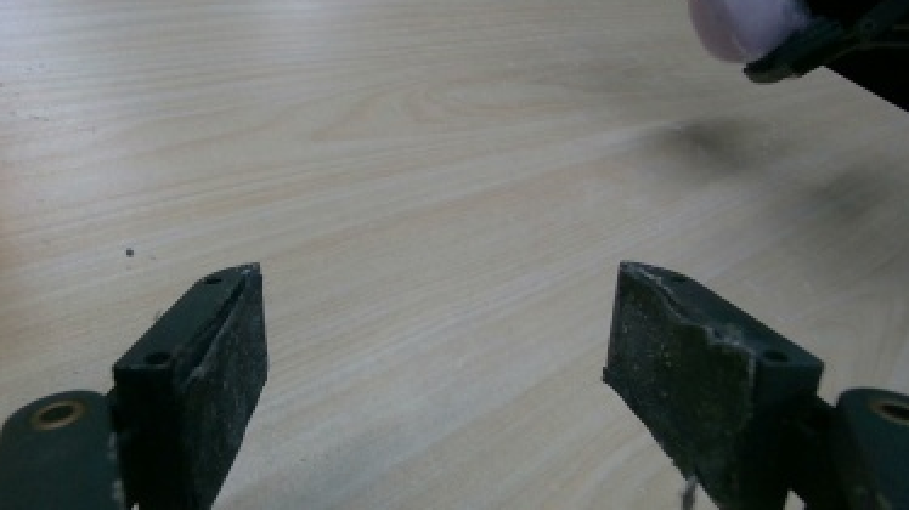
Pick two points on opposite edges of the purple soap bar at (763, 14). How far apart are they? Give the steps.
Physical span ≈ 5.5 cm
Opposite edges: (691, 14), (810, 14)
Apparent span = 810 - 691 = 119 px
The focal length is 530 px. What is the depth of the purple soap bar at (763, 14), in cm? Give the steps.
Distance = focal length × physical span / apparent span = 530 × 5.5 / 119 = 24.5 cm
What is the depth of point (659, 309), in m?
0.09
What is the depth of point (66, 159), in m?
0.18
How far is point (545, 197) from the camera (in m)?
0.24
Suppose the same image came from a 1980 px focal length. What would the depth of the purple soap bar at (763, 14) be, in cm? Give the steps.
Distance = focal length × physical span / apparent span = 1980 × 5.5 / 119 = 91.5 cm
